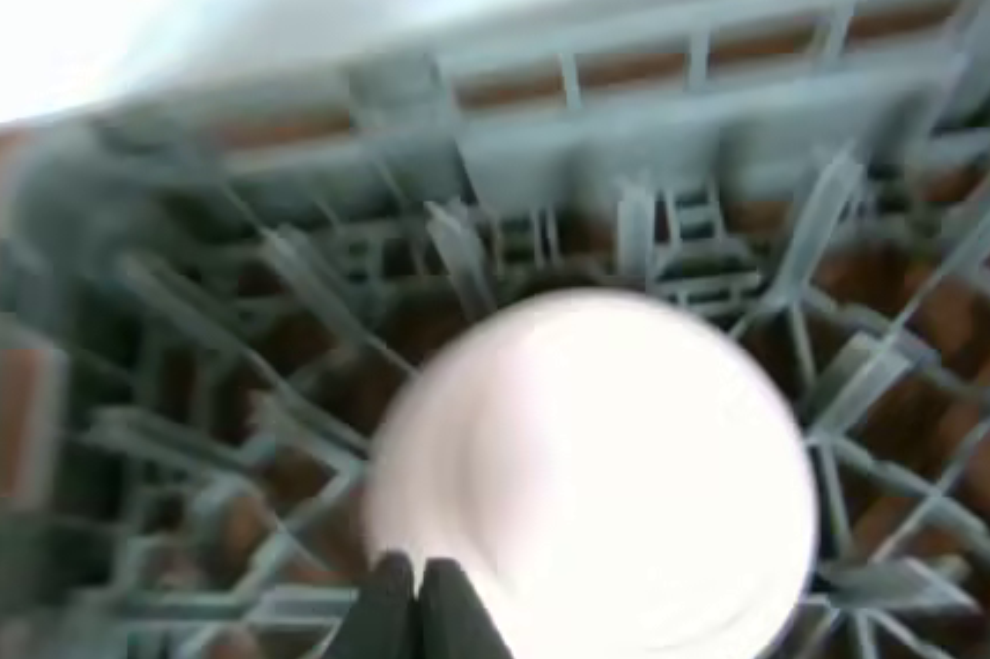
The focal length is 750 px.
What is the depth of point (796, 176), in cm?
28.4
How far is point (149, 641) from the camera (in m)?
0.280
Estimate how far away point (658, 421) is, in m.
0.184
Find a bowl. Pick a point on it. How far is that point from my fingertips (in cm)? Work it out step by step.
Where the fingertips would meet: at (415, 594), depth ≈ 9.5 cm
Bowl: at (595, 493), depth ≈ 18.2 cm
Forward = object depth − fingertip depth = 18.2 − 9.5 = 8.7 cm
Right of the fingertips ≈ 4.4 cm
Down from the fingertips ≈ 0.8 cm
Straight-line distance = √(forward² + right² + down²) = √(8.7² + 4.4² + 0.8²) = 9.8 cm
